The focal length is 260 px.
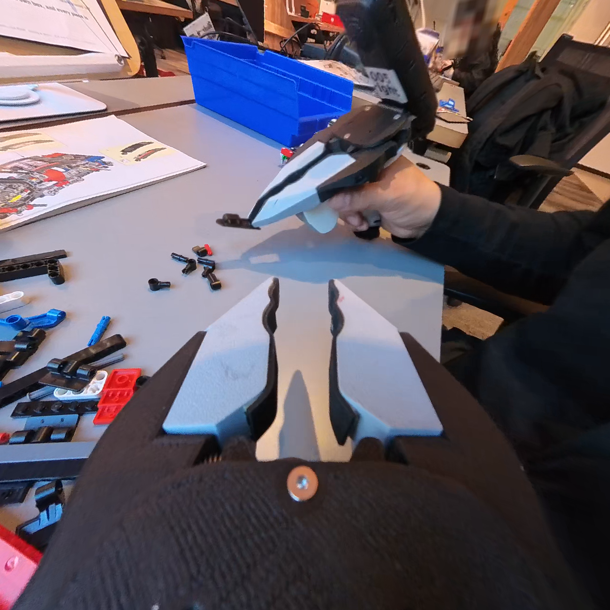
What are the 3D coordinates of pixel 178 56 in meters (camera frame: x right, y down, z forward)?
(-1.713, -3.359, 3.462)

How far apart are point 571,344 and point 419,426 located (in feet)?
0.645

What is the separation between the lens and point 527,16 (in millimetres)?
2419

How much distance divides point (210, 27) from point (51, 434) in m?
3.746

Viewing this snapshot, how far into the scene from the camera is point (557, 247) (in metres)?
0.285

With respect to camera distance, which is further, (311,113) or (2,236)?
(311,113)

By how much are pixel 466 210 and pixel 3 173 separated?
49.3 cm

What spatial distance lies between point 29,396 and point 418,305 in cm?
30.7

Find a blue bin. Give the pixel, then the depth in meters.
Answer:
(264, 89), 0.455 meters

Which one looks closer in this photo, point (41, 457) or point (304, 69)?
point (41, 457)

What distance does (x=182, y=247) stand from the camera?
25.6 centimetres

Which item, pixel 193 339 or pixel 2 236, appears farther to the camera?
pixel 2 236

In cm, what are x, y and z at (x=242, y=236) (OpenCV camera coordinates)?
(-7.0, -7.7, 28.8)

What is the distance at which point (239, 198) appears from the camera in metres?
0.341

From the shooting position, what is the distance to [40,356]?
16.4cm

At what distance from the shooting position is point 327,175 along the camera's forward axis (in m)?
0.213

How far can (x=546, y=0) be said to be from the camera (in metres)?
2.312

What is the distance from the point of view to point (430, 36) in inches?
85.88
